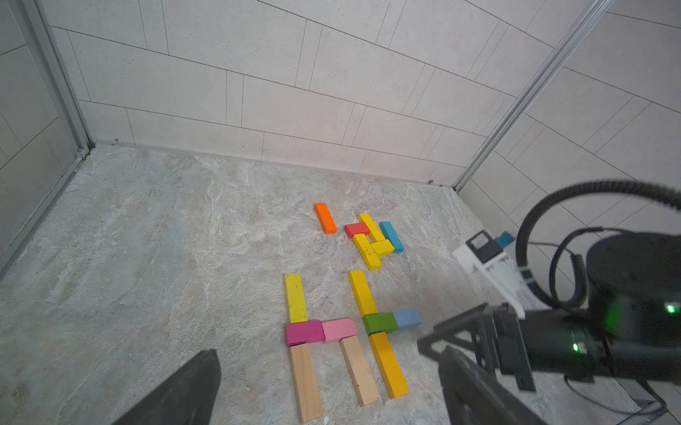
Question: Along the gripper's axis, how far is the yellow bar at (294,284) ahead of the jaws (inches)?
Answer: 10.7 inches forward.

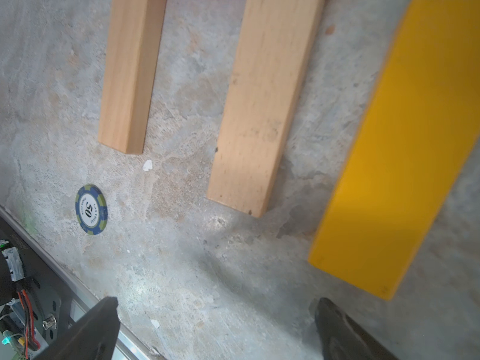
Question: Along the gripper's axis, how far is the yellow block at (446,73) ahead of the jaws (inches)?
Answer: 0.4 inches forward.

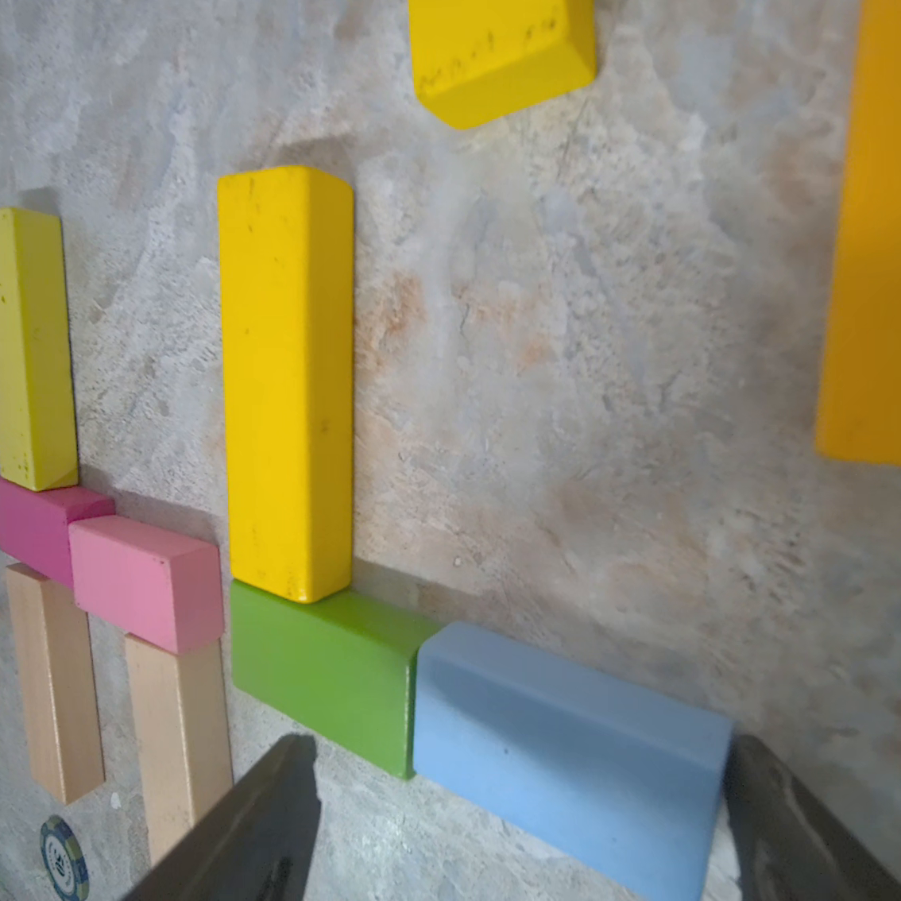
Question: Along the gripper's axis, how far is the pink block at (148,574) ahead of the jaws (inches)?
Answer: 2.6 inches forward.

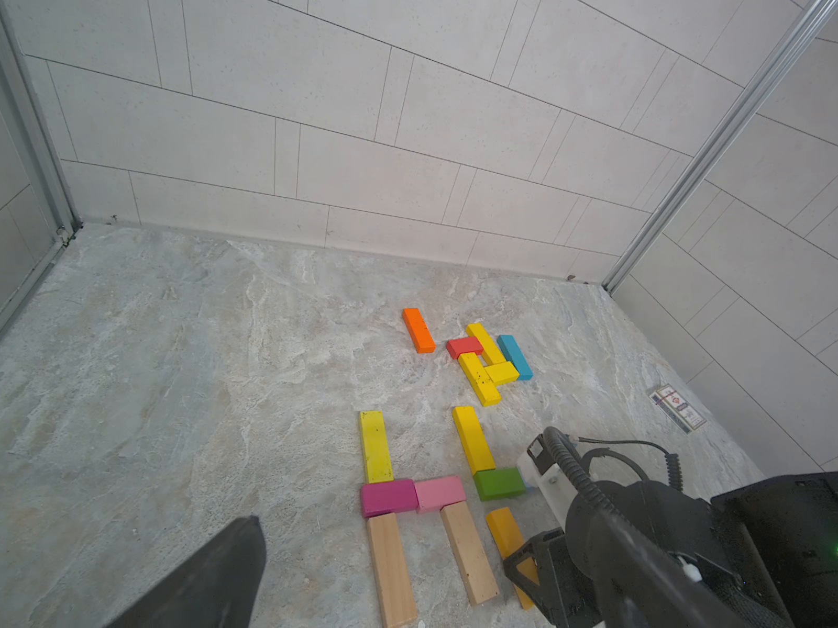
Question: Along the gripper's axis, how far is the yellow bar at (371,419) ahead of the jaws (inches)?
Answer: 10.8 inches forward.

